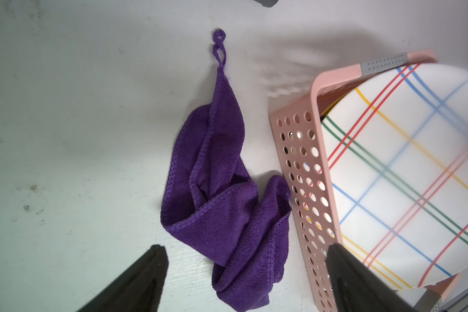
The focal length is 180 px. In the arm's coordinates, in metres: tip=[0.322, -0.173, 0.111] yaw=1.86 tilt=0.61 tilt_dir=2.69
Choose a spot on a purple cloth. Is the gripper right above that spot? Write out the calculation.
Purple cloth: at (217, 210)
Going straight down, the gripper lands at: (213, 208)
Offset right in the image ~ 0.004 m
Offset up in the image ~ -0.001 m
Image right, in the arm's axes = (cos(yaw), sin(yaw)) = (cos(1.86), sin(1.86)) = (-0.285, 0.958)
Image up, in the arm's axes = (-sin(yaw), cos(yaw)) = (-0.958, -0.285)
Move = offset right * image right + offset up * image up = 0.004 * (-0.285, 0.958) + (-0.001) * (-0.958, -0.285) = (0.000, 0.004) m
Target = tip + move = (0.322, -0.173) + (0.000, 0.004) = (0.322, -0.169) m
Length of the move = sqrt(0.000**2 + 0.004**2) = 0.004 m
Lined up (within 0.02 m)? 0.004 < 0.02, so yes
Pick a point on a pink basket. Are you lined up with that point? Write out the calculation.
Pink basket: at (339, 74)
Going straight down, the gripper lands at: (213, 208)
Offset right in the image ~ 0.096 m
Offset up in the image ~ 0.111 m
Image right, in the arm's axes = (cos(yaw), sin(yaw)) = (cos(1.86), sin(1.86)) = (-0.285, 0.958)
Image up, in the arm's axes = (-sin(yaw), cos(yaw)) = (-0.958, -0.285)
Move = offset right * image right + offset up * image up = 0.096 * (-0.285, 0.958) + 0.111 * (-0.958, -0.285) = (-0.134, 0.060) m
Target = tip + move = (0.322, -0.173) + (-0.134, 0.060) = (0.188, -0.113) m
Length of the move = sqrt((-0.134)**2 + 0.060**2) = 0.147 m
Lined up (within 0.02 m)? 0.147 >= 0.02, so no
